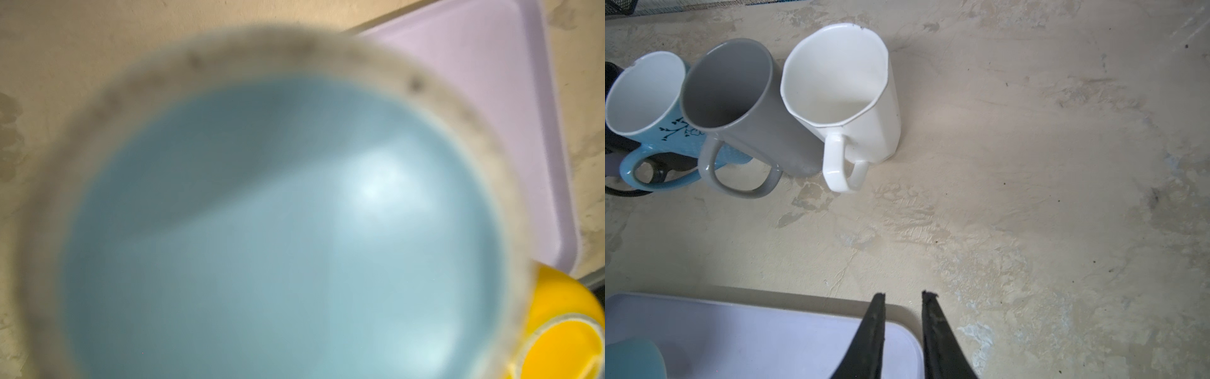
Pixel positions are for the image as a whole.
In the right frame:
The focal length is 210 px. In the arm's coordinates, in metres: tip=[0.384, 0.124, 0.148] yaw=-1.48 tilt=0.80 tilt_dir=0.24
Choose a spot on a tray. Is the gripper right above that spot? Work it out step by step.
Tray: pixel (736, 328)
Spot straight below the gripper: (920, 282)
Offset right in the image ~ -0.199 m
Offset up in the image ~ -0.044 m
Image right, in the arm's axes = (cos(yaw), sin(yaw)) = (cos(-1.48), sin(-1.48)) = (0.091, -0.996)
Image up, in the arm's axes = (-sin(yaw), cos(yaw)) = (0.996, 0.091)
Move = offset right * image right + offset up * image up = -0.199 * (0.091, -0.996) + (-0.044) * (0.996, 0.091) = (-0.062, 0.194) m
Goal = tip + move = (0.384, 0.124) + (-0.062, 0.194) = (0.322, 0.318) m
Distance to move = sqrt((-0.062)**2 + 0.194**2) = 0.204 m
Lined up (within 0.02 m)? 0.204 >= 0.02, so no
